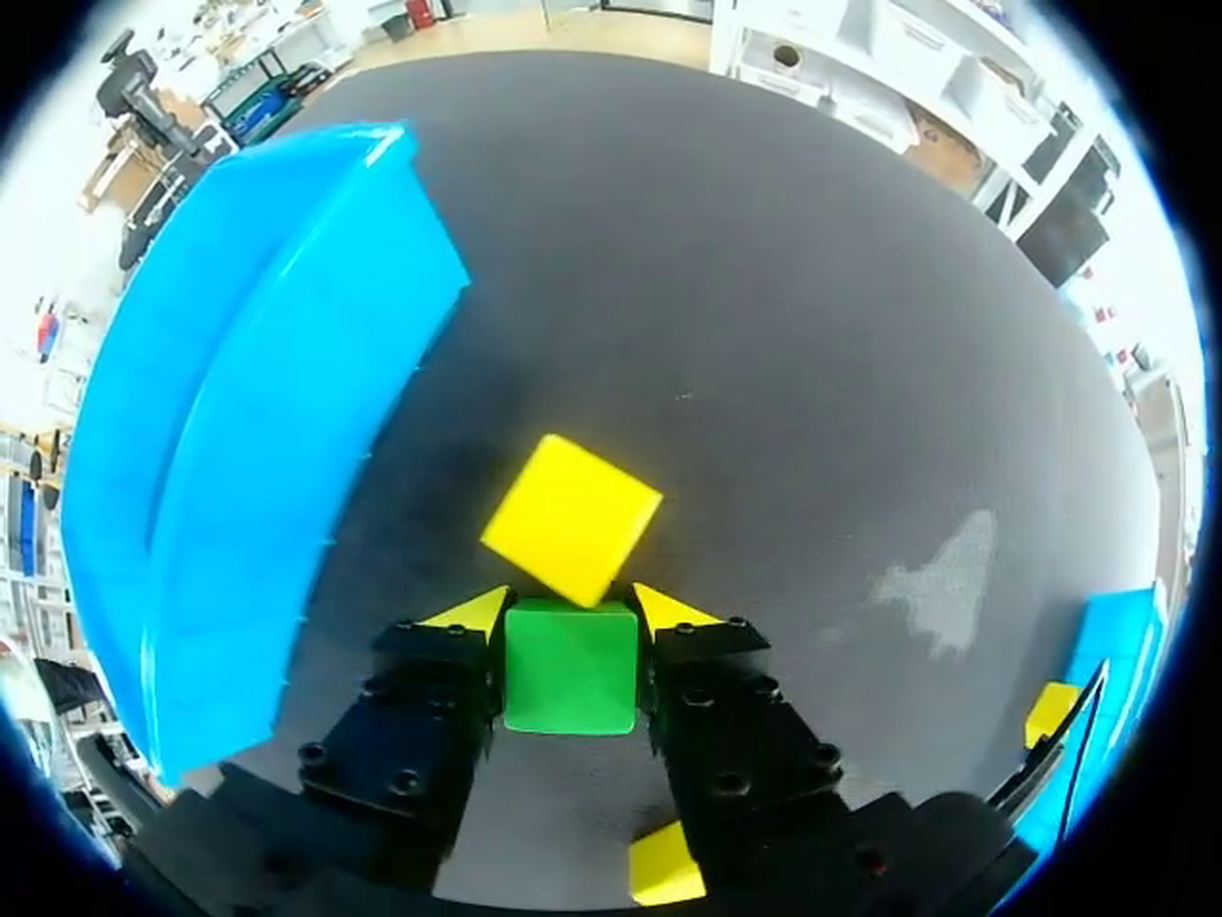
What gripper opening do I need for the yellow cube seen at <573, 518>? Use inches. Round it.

Something like 1 in.

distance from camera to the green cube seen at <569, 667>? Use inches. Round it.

Around 3 in.

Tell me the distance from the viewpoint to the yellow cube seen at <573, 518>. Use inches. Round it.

The depth is 3 in.

